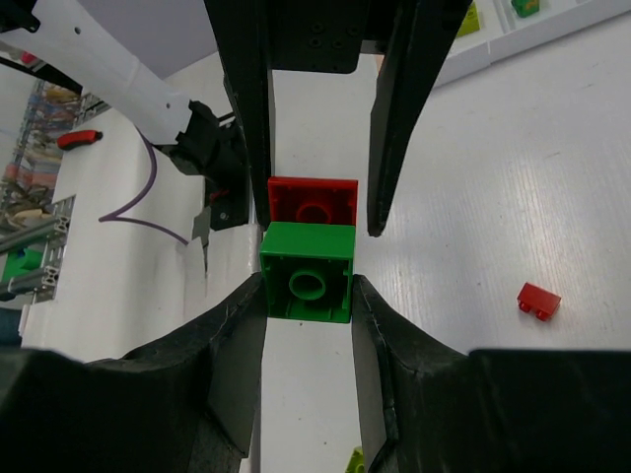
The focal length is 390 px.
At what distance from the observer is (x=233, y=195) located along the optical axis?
610mm

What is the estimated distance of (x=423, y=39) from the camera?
0.12 metres

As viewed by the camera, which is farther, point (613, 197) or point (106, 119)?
point (106, 119)

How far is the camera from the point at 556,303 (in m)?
0.34

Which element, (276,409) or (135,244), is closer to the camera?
(276,409)

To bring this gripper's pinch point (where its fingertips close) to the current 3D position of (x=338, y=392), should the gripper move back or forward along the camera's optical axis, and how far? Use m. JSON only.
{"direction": "forward", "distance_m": 0.292}

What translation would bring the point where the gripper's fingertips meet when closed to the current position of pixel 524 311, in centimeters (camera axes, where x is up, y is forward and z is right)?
(-5.7, 22.5, 20.1)

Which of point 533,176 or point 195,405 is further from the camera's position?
point 533,176

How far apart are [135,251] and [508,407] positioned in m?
0.77

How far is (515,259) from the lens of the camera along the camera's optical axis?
39.8 centimetres

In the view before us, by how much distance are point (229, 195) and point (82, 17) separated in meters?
0.30

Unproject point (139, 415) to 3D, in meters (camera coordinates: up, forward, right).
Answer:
(-0.024, 0.052, -0.025)

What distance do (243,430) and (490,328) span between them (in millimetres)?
348

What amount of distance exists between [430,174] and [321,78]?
263 mm

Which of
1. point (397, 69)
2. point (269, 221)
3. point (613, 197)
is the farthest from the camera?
point (613, 197)

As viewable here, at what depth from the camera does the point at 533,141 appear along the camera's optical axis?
0.43 meters

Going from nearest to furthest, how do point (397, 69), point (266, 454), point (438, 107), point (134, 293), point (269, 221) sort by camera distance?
point (397, 69)
point (269, 221)
point (266, 454)
point (438, 107)
point (134, 293)

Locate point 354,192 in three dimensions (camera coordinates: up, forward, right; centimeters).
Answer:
(1.5, 13.6, 1.1)

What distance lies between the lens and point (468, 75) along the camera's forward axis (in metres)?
0.49

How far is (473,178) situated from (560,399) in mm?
449

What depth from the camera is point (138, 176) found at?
773mm

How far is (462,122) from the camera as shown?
0.47 meters

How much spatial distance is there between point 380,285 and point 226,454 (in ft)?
1.26

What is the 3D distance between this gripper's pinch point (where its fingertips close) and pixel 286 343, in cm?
36.8

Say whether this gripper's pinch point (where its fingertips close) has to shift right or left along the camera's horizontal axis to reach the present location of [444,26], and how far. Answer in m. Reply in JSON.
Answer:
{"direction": "right", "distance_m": 0.042}

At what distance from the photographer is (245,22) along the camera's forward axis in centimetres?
11.6

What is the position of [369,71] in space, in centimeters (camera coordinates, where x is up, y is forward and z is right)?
(24.2, 57.3, 6.8)
